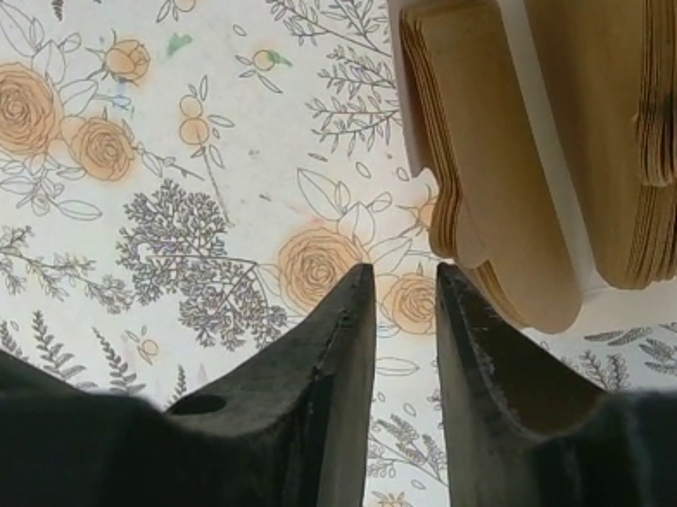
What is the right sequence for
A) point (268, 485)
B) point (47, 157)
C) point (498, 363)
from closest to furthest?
point (268, 485) → point (498, 363) → point (47, 157)

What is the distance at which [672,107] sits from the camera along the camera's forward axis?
0.129 meters

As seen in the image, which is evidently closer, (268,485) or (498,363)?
(268,485)

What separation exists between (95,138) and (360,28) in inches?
4.83

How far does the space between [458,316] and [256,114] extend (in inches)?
6.95

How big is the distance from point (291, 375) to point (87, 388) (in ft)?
0.892

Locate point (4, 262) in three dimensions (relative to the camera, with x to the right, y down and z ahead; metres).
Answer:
(-0.150, 0.004, 0.323)

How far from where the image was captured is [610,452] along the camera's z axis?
0.130 feet

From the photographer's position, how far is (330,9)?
9.77 inches

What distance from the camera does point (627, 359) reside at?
26.0 centimetres

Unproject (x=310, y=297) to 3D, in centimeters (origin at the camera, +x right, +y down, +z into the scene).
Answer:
(-1.1, 1.8, 28.8)

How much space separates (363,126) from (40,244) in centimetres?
15.8

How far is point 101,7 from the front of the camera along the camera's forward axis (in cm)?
27.2

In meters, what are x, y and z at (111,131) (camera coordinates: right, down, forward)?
(-0.094, -0.051, 0.288)

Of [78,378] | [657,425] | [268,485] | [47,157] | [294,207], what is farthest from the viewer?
[78,378]

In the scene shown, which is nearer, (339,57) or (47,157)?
(339,57)

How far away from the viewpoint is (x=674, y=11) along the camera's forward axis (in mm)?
119

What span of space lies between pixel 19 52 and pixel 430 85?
0.220 metres

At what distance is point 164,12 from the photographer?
0.266 m

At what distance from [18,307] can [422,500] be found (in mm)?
204

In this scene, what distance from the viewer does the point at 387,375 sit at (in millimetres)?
290

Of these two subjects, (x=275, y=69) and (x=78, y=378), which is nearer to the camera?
(x=275, y=69)

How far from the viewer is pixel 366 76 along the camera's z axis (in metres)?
0.252
